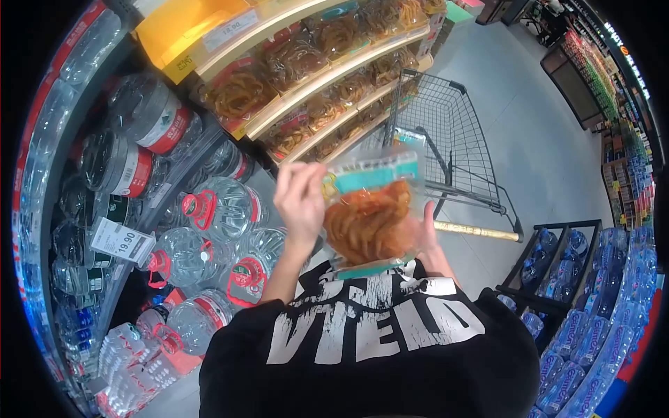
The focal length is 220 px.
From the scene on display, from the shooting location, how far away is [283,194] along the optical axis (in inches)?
10.58

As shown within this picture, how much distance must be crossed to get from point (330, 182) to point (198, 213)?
0.442 metres

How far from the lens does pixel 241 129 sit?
0.519 m

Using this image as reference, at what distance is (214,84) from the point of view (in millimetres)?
391

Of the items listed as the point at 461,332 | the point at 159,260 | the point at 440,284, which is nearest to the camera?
the point at 461,332

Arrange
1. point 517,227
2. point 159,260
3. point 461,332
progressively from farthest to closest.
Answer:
point 517,227 → point 159,260 → point 461,332

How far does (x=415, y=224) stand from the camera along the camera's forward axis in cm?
40.6

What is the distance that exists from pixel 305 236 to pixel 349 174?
0.347ft

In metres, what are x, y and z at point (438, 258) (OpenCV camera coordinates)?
(0.194, 0.083, 0.401)

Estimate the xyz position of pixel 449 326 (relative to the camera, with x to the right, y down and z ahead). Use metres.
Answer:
(0.134, 0.135, 0.220)

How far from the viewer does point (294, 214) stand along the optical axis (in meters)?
0.275

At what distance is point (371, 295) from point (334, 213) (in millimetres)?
148

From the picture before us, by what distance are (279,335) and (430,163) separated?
3.608 feet

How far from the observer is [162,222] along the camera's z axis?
742mm

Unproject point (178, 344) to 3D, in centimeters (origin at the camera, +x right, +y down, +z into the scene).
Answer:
(-57.5, 44.4, 48.7)

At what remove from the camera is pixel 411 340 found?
208 mm

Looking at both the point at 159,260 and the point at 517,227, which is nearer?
the point at 159,260

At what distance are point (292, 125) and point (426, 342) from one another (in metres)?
0.843

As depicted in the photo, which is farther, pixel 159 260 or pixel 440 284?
pixel 159 260

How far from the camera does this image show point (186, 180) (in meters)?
0.513

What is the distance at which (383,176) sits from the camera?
11.67 inches

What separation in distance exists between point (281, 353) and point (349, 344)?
8.4 centimetres
